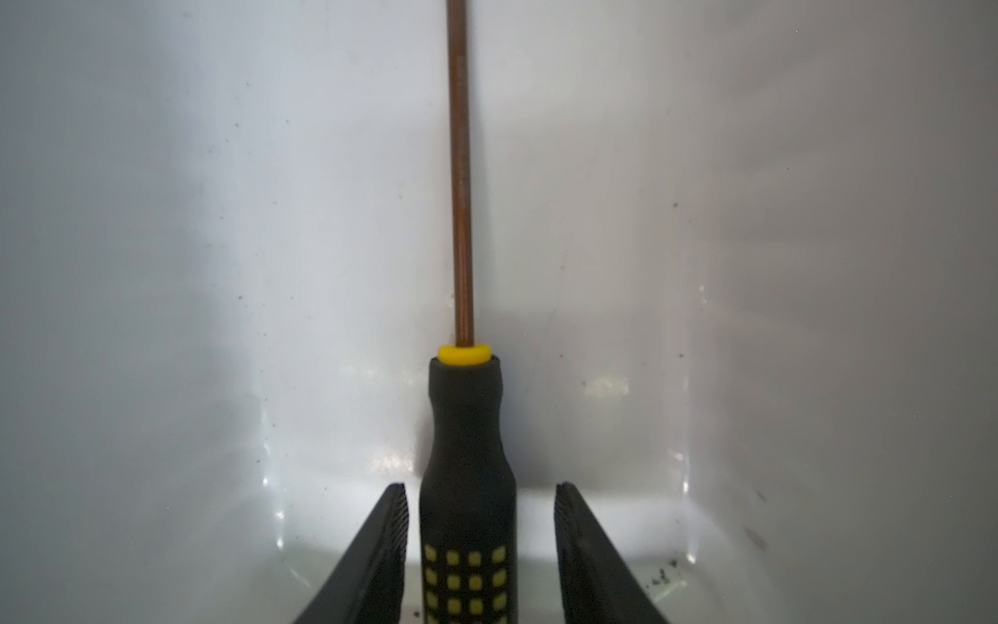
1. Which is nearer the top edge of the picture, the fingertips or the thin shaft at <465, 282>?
The thin shaft at <465, 282> is nearer the top of the picture than the fingertips.
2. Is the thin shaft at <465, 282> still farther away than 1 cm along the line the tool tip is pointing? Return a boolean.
True
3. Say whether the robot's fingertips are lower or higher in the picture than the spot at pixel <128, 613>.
The robot's fingertips are higher in the picture.
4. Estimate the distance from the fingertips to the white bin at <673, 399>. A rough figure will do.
Looks like 6 cm.
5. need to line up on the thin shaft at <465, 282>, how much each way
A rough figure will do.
Translate 0 cm left and 5 cm up.
